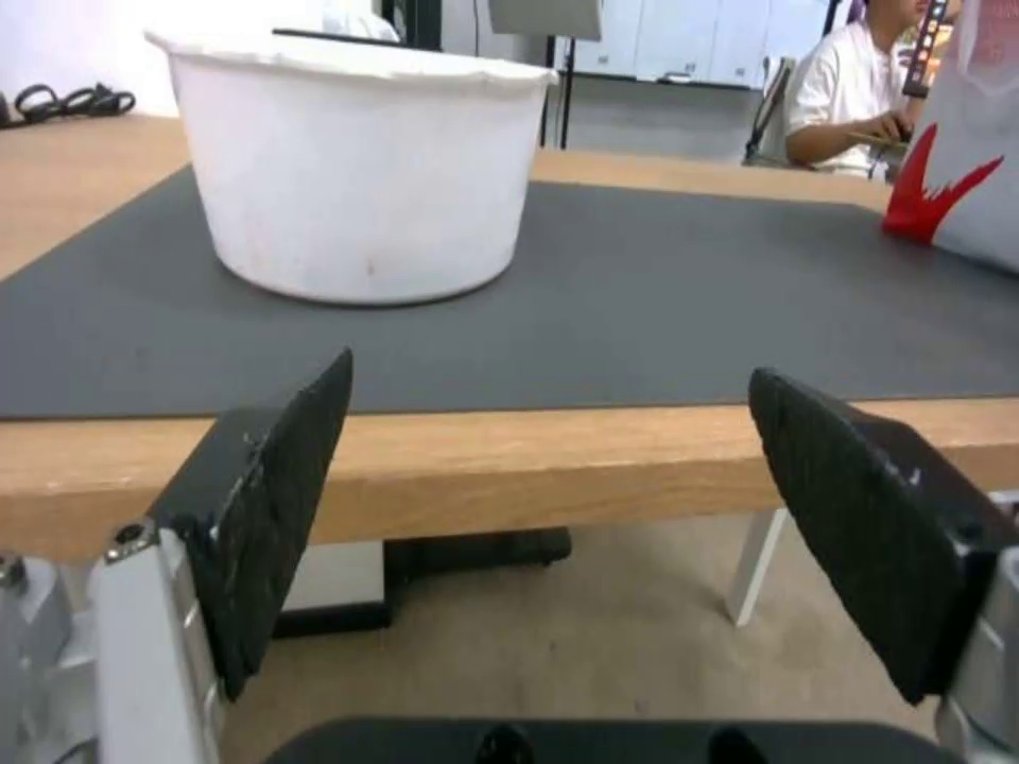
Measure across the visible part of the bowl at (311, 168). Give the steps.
True span ≈ 18.6 cm
Endpoints: (190, 156), (525, 191)
Span in the image = √((525 − 190)² + (191 − 156)²) = 337 px
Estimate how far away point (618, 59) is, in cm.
276.5
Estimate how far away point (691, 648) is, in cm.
114.5
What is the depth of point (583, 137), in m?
3.051
